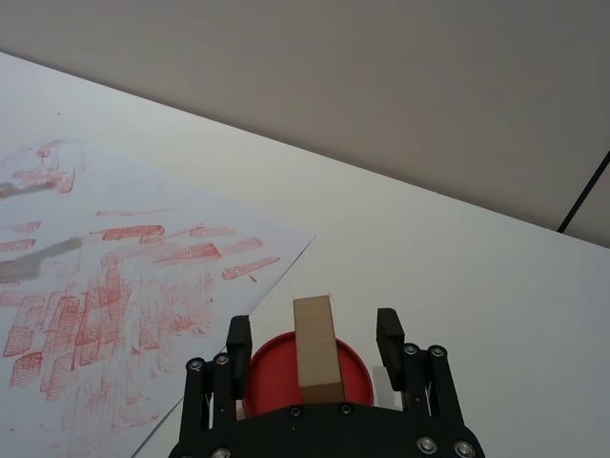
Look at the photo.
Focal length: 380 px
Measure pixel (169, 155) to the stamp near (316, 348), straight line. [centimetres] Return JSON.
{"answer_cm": 27.9}
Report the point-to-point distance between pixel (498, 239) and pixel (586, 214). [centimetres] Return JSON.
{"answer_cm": 10.3}
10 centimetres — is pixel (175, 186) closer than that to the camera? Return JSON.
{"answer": false}
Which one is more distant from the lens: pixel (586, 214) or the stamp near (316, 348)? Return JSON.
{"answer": "pixel (586, 214)"}
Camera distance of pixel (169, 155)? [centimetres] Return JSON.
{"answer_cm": 35.7}
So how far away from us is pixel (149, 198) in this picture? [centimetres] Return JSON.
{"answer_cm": 30.0}
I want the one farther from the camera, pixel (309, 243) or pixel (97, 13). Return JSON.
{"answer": "pixel (97, 13)"}
